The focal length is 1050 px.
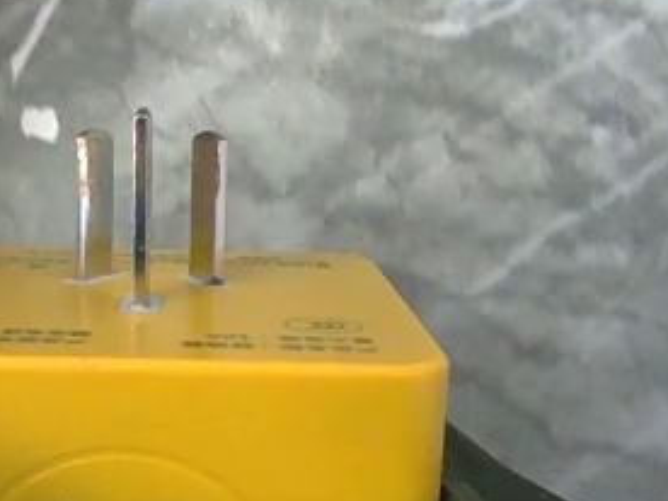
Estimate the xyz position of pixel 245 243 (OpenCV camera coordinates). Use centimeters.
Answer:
(-1.5, -0.1, 17.5)

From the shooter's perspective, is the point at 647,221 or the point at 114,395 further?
the point at 647,221

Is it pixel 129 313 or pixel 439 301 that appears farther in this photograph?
pixel 439 301

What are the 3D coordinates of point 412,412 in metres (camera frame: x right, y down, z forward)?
(0.007, 0.015, 0.097)

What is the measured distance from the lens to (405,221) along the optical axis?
0.567 ft

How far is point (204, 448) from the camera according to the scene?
9.4cm

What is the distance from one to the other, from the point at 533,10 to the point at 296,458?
3.88 inches

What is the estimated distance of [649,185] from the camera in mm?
169

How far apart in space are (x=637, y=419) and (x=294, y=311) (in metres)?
0.080

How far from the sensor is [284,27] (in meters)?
0.173

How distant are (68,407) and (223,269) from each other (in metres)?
0.036

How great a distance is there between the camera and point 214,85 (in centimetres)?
17.5

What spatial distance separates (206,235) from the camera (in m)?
0.121

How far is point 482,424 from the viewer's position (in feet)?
0.569

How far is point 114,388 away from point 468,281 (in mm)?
90

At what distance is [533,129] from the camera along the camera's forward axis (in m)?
0.170

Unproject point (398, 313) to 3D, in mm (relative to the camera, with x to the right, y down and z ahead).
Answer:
(6, 7, 114)

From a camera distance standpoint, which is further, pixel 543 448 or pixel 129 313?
pixel 543 448

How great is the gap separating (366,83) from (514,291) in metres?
0.041

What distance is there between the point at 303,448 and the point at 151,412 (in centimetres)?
1.4

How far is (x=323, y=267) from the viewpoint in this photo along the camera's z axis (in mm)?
136
